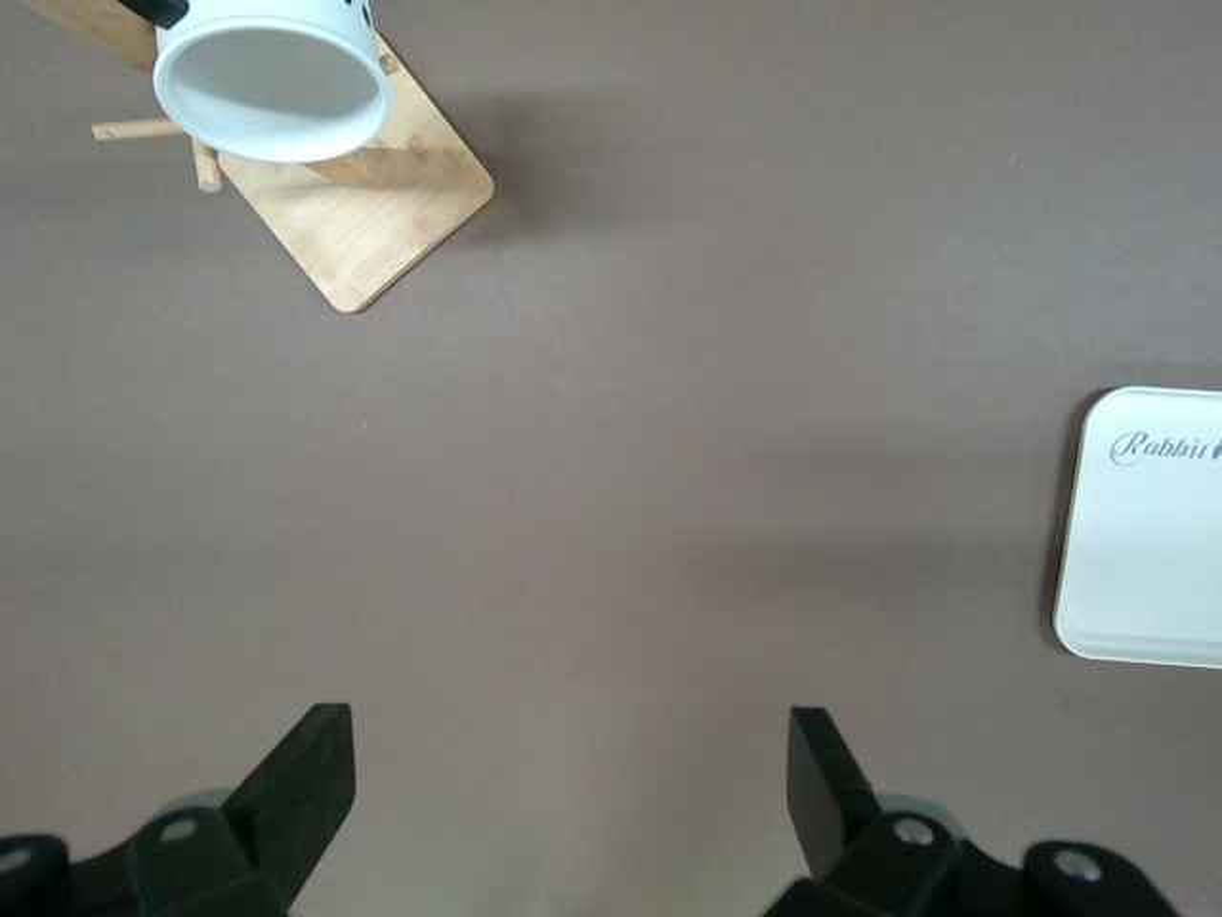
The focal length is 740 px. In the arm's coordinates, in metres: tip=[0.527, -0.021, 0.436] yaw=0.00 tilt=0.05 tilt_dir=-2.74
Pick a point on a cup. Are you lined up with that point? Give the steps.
Cup: at (273, 81)
Going straight down, the gripper lands at: (630, 484)
Error right in the picture ~ -0.146 m
Error up in the picture ~ 0.215 m
Picture right, in the arm's axes = (cos(yaw), sin(yaw)) = (cos(0.00), sin(0.00)) = (1.000, 0.000)
Picture up, in the arm's axes = (-sin(yaw), cos(yaw)) = (0.000, 1.000)
Move = error right * picture right + error up * picture up = -0.146 * (1.000, 0.000) + 0.215 * (0.000, 1.000) = (-0.146, 0.215) m
Target = tip + move = (0.527, -0.021) + (-0.146, 0.215) = (0.381, 0.194) m
Length of the move = sqrt((-0.146)**2 + 0.215**2) = 0.260 m
Lined up (within 0.02 m)? 0.260 >= 0.02, so no
